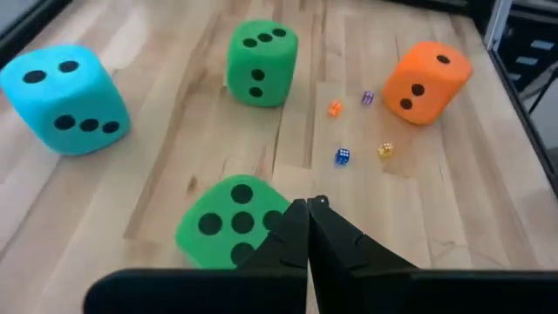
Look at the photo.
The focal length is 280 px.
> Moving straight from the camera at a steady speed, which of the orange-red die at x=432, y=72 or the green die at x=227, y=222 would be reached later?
the orange-red die
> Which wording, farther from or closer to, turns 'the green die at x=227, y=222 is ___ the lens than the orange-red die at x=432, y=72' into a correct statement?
closer to
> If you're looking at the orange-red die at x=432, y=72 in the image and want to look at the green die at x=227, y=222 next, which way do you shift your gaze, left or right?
left
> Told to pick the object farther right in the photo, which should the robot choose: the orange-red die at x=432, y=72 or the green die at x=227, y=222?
the orange-red die
